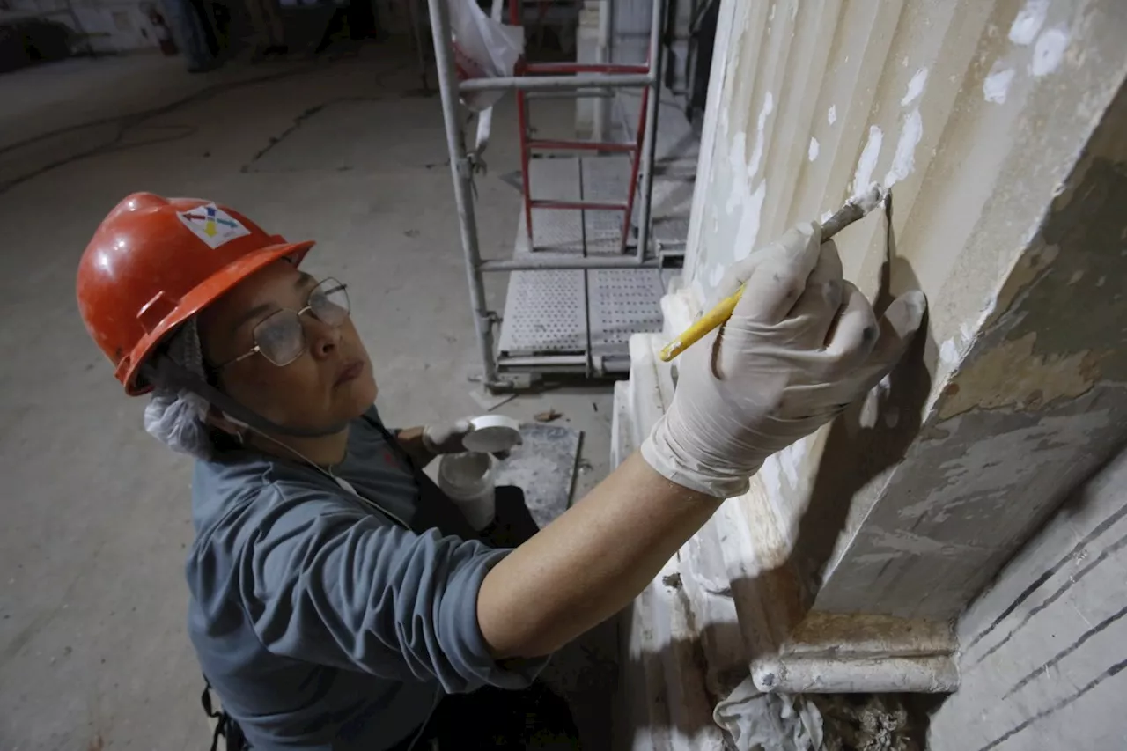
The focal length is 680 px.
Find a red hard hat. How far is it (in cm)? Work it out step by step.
Location: (165, 272)
Endpoints: (84, 321), (246, 217)
Size in pixels = sqrt((246 - 84)^2 + (321 - 217)^2) = 193 px
Real size: about 21.5 cm
Distance = focal length * real size / size in pixels = 680 * 21.5 / 193 = 75.8 cm
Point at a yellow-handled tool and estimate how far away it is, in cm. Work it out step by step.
Location: (729, 302)
Endpoints: (662, 358), (880, 189)
Size in pixels = sqrt((880 - 662)^2 + (358 - 189)^2) = 276 px
Real size: about 20.0 cm
Distance = focal length * real size / size in pixels = 680 * 20.0 / 276 = 49.3 cm
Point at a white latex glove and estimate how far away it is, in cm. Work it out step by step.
Location: (775, 364)
Endpoints: (666, 477), (851, 285)
Size in pixels = sqrt((851 - 666)^2 + (477 - 285)^2) = 267 px
Real size: about 18.7 cm
Distance = focal length * real size / size in pixels = 680 * 18.7 / 267 = 47.6 cm
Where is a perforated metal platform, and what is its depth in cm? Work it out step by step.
Location: (578, 292)
Endpoints: (572, 356), (582, 159)
Size in pixels = sqrt((582 - 572)^2 + (356 - 159)^2) = 197 px
Real size: about 59.4 cm
Distance = focal length * real size / size in pixels = 680 * 59.4 / 197 = 205.0 cm
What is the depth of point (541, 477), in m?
1.699
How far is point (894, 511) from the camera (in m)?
0.505
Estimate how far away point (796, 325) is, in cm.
46.7
